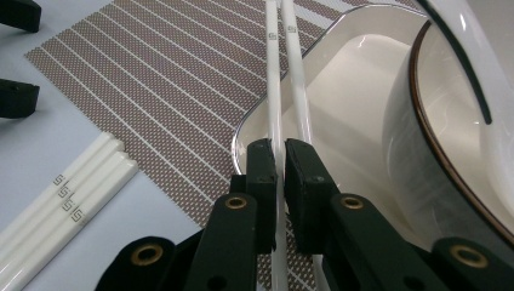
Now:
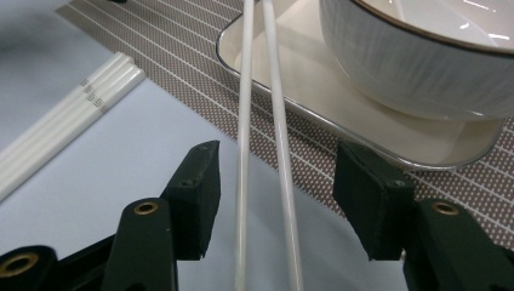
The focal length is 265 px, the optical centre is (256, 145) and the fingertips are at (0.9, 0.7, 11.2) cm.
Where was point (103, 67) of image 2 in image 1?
[85, 155]
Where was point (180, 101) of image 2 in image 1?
[180, 208]
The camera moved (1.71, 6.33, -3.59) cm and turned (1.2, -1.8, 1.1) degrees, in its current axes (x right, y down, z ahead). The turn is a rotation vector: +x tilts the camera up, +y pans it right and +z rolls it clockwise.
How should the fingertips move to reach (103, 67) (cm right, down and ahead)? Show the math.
In image 1: (85, 155)
Lens distortion: small
Without the rotation = (85, 155) rotated by (-1.2, 1.8, -1.1) degrees = (97, 163)
Disparity in y = 163 - 67 = 96 px
Pixels from centre = 163 - 145 = 18 px
Depth = (focal length * move down - pixels from centre * move ahead) / disparity = (265 * 6.33 - 18 * (-3.59)) / 96 = (1677.45 - (-64.62)) / 96 = 1742.07 / 96 = 18.1 cm
Right of the camera: about -10.6 cm
Down from the camera: about -5.4 cm
Offset = (right, down, depth) - fingertips = (-10.6, -5.4, 18.1) - (0.9, 0.7, 11.2) = (-11.5, -6.1, 6.9) cm
If I closed now, would that point be between the fingertips? no
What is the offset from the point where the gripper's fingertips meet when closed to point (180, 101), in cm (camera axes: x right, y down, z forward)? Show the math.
In image 1: (180, 208)
Lens distortion: small
Without the rotation = (180, 208) rotated by (-1.2, 1.8, -1.1) degrees = (190, 215)
Disparity in y = 215 - 101 = 114 px
Pixels from centre = 215 - 145 = 70 px
Depth = (focal length * move down - pixels from centre * move ahead) / disparity = (265 * 6.33 - 70 * (-3.59)) / 114 = (1677.45 - (-251.3)) / 114 = 1928.75 / 114 = 16.9 cm
Right of the camera = (x - centre x) * depth / focal length = (180 - 256) * 16.9 / 265 = -4.8 cm
Down from the camera = (y - centre y) * depth / focal length = (101 - 145) * 16.9 / 265 = -2.8 cm
Offset = (right, down, depth) - fingertips = (-4.8, -2.8, 16.9) - (0.9, 0.7, 11.2) = (-5.7, -3.5, 5.7) cm
If I closed now, would that point be between the fingertips? no
